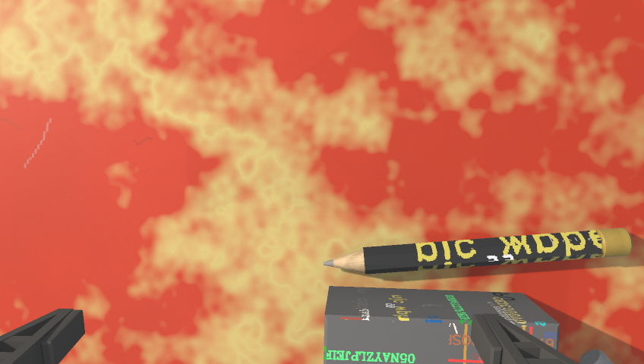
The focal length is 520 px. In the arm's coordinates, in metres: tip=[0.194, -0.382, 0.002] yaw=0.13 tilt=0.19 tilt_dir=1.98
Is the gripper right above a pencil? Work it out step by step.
Pencil: at (487, 252)
Spot straight below the gripper: (299, 271)
Offset right in the picture: about 0.058 m
Offset up in the picture: about 0.009 m
Picture right, in the arm's axes = (cos(yaw), sin(yaw)) = (cos(0.13), sin(0.13)) = (0.992, 0.130)
Picture up, in the arm's axes = (-sin(yaw), cos(yaw)) = (-0.130, 0.992)
Move = offset right * picture right + offset up * picture up = 0.058 * (0.992, 0.130) + 0.009 * (-0.130, 0.992) = (0.056, 0.016) m
Target = tip + move = (0.194, -0.382) + (0.056, 0.016) = (0.250, -0.366) m
Length of the move = sqrt(0.056^2 + 0.016^2) = 0.058 m
Lined up (within 0.02 m)? 0.058 >= 0.02, so no
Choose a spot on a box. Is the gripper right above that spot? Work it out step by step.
Box: at (420, 324)
Spot straight below the gripper: (299, 271)
Offset right in the picture: about 0.034 m
Offset up in the picture: about -0.007 m
Picture right, in the arm's axes = (cos(yaw), sin(yaw)) = (cos(0.13), sin(0.13)) = (0.992, 0.130)
Picture up, in the arm's axes = (-sin(yaw), cos(yaw)) = (-0.130, 0.992)
Move = offset right * picture right + offset up * picture up = 0.034 * (0.992, 0.130) + (-0.007) * (-0.130, 0.992) = (0.035, -0.003) m
Target = tip + move = (0.194, -0.382) + (0.035, -0.003) = (0.229, -0.385) m
Length of the move = sqrt(0.035^2 + (-0.003)^2) = 0.035 m
Lined up (within 0.02 m)? 0.035 >= 0.02, so no
